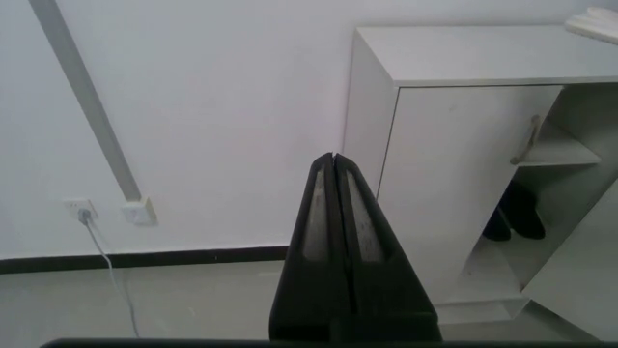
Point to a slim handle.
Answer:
[532,137]

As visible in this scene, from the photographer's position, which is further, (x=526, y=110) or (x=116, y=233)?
(x=116, y=233)

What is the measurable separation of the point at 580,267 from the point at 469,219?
0.396 m

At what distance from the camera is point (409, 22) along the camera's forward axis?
681 millimetres

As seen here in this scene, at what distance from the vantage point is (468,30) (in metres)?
0.650

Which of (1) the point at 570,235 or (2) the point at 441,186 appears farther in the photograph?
(1) the point at 570,235

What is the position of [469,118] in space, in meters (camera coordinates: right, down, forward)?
(0.250, -0.093, 0.492)

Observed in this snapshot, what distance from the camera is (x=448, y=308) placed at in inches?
40.48

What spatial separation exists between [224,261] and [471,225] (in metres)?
0.815

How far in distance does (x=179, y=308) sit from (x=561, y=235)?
3.717 ft

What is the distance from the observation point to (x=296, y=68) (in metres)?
0.725

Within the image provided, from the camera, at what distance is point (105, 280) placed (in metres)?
1.093

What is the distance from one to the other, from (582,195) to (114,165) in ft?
3.812

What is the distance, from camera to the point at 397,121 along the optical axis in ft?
1.557

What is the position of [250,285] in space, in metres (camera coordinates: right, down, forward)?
(-0.200, 0.369, 1.093)

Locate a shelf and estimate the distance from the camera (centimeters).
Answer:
(566,154), 71.1 centimeters

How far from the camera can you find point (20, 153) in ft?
2.657

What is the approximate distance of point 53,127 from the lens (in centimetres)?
76.9

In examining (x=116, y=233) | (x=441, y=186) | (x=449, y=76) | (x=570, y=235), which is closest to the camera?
(x=449, y=76)
